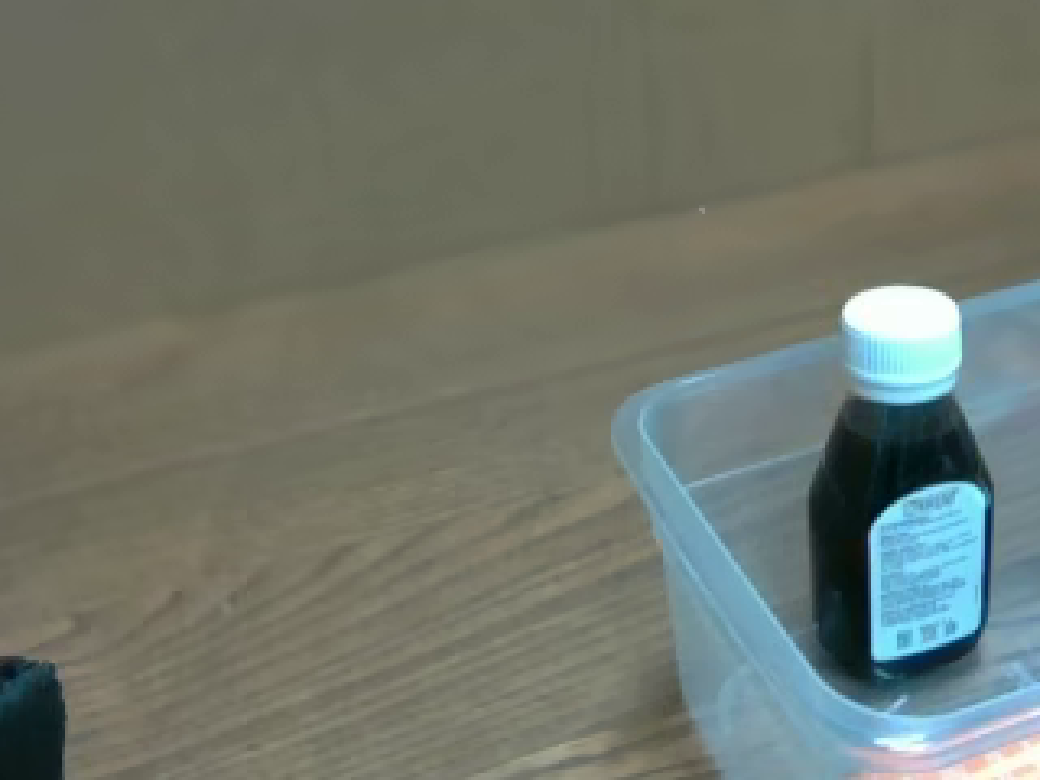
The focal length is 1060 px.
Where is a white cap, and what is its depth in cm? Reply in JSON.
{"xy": [901, 323], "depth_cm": 26.8}
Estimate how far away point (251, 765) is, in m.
0.31
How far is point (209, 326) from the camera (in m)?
0.58
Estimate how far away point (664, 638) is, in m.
0.34
